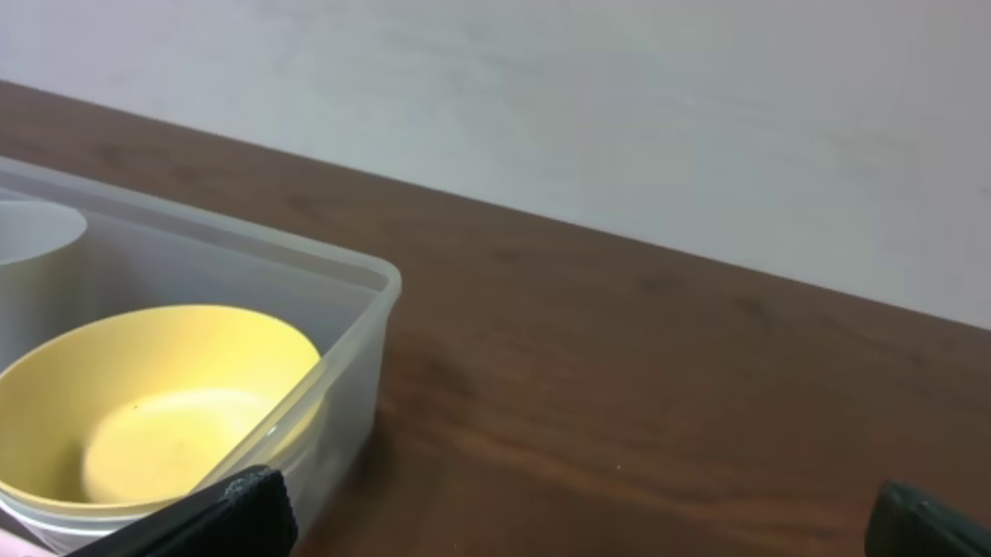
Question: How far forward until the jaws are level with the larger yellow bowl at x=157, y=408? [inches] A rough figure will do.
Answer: ~6 inches

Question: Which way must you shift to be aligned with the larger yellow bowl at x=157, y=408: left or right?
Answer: Left

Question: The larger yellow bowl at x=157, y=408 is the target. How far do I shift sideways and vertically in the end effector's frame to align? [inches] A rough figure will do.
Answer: 7 inches left, 3 inches down

